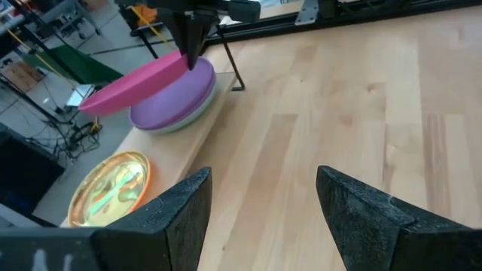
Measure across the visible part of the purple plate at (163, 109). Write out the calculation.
True size ≈ 17.2 cm
Opposite edges: (137, 126), (214, 71)
Size in pixels = √((214 - 137)² + (126 - 71)²) = 95 px
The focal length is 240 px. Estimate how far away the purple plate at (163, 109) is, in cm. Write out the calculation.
Distance from the camera = focal length · true size / size in pixels = 240 · 17.2 / 95 = 43.5 cm
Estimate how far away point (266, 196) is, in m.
0.363
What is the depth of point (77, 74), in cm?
255.1
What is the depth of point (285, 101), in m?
0.479
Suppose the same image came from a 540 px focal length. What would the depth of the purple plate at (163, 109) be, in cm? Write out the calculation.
Distance from the camera = focal length · true size / size in pixels = 540 · 17.2 / 95 = 97.8 cm
